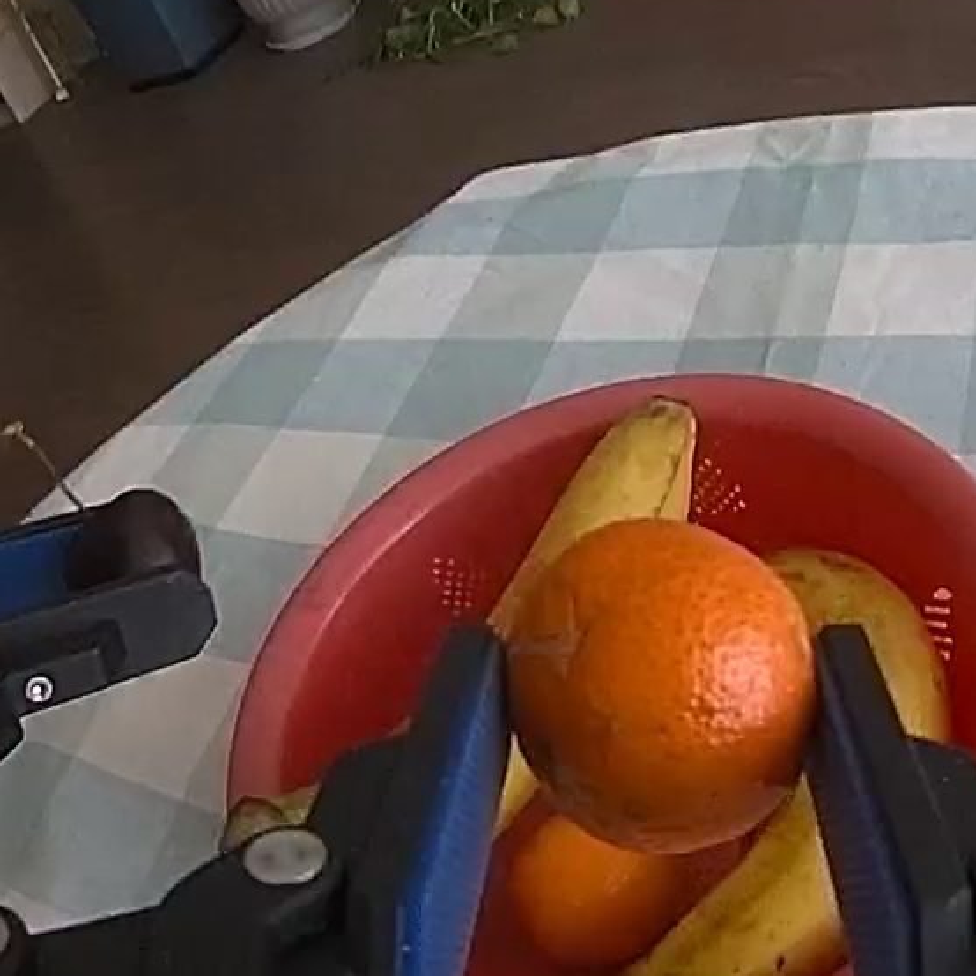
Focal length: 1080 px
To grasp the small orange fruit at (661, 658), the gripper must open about 3.1 centimetres.
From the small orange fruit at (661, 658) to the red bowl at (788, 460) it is 18.6 centimetres.
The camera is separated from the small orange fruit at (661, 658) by 10.2 centimetres.
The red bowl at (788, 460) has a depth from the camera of 28.5 centimetres.
